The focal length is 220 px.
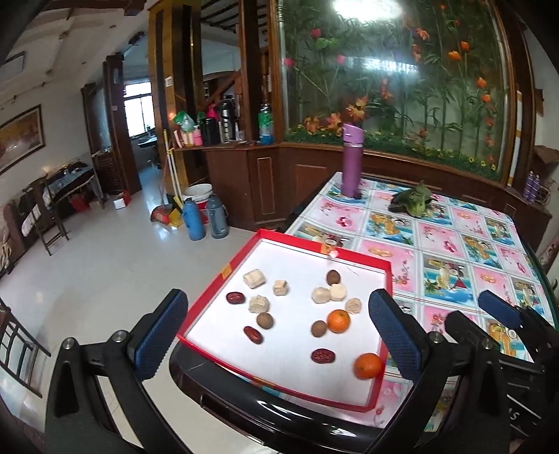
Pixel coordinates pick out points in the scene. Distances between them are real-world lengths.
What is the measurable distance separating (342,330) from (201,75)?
2.367 metres

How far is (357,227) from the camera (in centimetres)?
49.2

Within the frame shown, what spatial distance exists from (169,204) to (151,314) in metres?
2.379

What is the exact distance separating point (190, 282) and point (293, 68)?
1.666 m

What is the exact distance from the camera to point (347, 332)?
25.9 centimetres

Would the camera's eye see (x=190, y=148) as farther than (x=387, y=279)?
Yes

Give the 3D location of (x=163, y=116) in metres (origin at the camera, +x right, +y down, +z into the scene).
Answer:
(-1.115, -1.116, 1.677)

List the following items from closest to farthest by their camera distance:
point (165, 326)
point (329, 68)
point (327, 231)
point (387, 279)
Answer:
1. point (165, 326)
2. point (387, 279)
3. point (327, 231)
4. point (329, 68)

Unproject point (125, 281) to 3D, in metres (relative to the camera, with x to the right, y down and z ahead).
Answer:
(-1.182, 0.398, 1.340)

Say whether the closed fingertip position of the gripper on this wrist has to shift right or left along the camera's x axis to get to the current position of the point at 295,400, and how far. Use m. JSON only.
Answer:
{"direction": "right", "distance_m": 0.022}

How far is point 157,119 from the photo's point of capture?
1.721 m

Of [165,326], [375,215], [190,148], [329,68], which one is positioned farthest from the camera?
[190,148]

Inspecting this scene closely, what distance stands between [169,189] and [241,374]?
2.234 metres

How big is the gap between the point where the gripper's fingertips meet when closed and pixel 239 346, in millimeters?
170

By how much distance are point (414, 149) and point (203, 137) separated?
157.8 centimetres

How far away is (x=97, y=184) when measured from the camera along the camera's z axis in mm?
2472

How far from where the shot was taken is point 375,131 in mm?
1247

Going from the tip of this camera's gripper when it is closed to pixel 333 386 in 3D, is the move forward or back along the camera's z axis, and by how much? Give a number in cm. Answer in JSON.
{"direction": "forward", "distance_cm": 6.6}

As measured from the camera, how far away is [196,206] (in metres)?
1.659

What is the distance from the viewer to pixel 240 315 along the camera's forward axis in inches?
11.31

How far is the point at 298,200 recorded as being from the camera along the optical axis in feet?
5.505

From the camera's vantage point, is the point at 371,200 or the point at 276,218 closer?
the point at 371,200

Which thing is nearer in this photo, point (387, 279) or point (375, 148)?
point (387, 279)

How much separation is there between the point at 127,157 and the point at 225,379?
3650 millimetres

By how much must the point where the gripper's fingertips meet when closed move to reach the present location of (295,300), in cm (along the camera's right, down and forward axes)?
(2.8, 7.1, 17.9)

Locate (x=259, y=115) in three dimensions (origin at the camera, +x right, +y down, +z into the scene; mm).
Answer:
(-131, -838, 1407)

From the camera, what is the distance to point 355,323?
0.271 m
